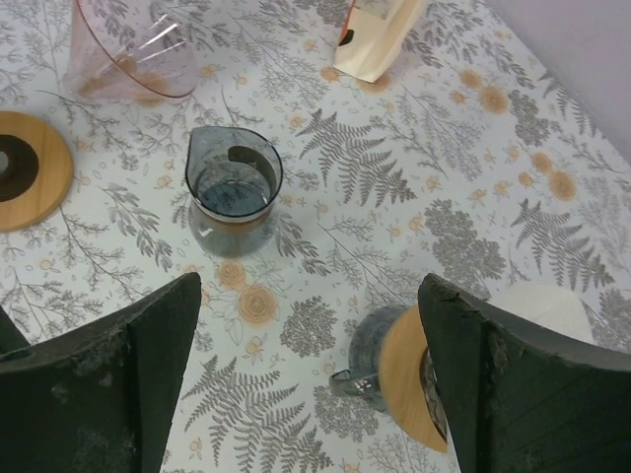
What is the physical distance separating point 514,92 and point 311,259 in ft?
1.23

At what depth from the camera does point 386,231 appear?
0.44 m

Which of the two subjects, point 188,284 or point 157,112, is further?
point 157,112

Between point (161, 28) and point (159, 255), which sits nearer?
point (159, 255)

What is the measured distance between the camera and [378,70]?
0.46 m

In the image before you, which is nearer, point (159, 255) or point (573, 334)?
point (573, 334)

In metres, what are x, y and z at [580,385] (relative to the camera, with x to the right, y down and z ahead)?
(0.043, 0.024, 0.061)

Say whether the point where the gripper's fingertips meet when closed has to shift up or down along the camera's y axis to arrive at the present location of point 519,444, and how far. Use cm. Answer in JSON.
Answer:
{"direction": "down", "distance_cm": 2.6}

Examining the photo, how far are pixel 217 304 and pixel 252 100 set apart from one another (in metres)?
0.23

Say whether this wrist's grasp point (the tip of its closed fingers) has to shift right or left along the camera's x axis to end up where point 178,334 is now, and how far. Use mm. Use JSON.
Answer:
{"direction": "left", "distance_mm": 42}

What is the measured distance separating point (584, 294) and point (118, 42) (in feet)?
2.06

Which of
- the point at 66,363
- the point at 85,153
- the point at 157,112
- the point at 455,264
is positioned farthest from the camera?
the point at 455,264

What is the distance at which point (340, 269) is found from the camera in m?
0.42

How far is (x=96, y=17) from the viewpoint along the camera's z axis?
0.43 meters

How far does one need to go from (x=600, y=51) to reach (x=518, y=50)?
3.88 inches

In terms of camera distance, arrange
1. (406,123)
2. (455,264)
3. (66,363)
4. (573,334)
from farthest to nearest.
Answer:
(406,123), (455,264), (573,334), (66,363)

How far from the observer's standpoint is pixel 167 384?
116mm

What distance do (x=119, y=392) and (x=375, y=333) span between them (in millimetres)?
298

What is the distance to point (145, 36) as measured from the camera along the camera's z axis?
0.43 meters

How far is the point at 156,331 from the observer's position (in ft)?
0.35

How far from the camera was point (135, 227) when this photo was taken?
387 millimetres

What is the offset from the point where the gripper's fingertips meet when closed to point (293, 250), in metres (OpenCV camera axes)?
(-0.020, -0.004, 0.265)

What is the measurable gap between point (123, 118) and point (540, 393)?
0.45 m

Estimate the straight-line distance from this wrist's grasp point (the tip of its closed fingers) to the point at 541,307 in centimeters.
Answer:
18.5

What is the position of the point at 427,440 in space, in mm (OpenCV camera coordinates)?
(86, 154, 290)

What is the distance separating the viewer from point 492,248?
0.47 metres

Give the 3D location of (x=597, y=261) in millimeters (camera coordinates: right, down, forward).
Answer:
(368, 31, 495)
